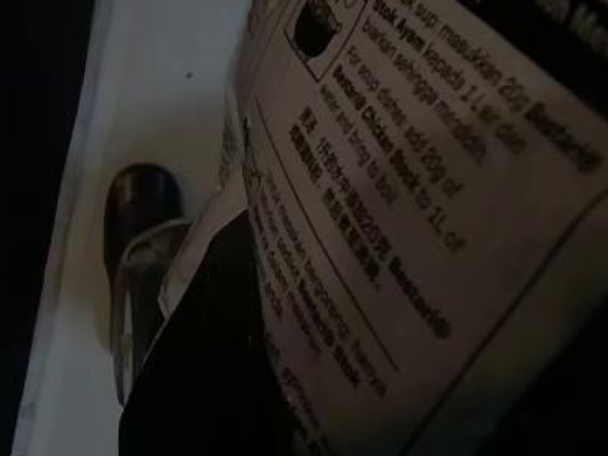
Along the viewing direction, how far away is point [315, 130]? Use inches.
2.9

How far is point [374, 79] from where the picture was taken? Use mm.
69

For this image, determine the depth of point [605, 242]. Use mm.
67

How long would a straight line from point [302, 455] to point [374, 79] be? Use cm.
3.9

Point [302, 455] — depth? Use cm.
7.0

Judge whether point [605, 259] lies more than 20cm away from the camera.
no

